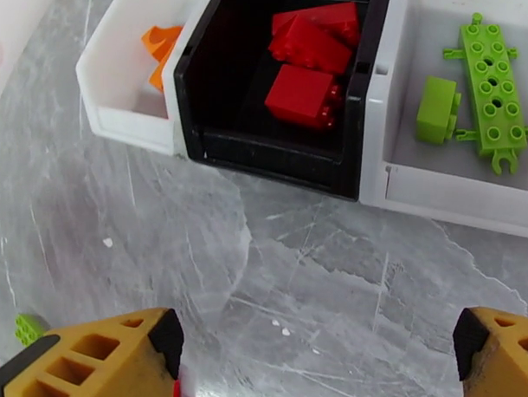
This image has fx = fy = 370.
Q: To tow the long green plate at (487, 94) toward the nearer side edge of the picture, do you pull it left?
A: No.
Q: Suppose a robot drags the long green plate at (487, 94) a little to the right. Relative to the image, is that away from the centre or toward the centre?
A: Away from the centre.
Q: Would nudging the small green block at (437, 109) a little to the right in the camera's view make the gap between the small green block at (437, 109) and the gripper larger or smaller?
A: Larger.
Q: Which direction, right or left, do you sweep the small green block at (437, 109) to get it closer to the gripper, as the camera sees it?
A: Left.
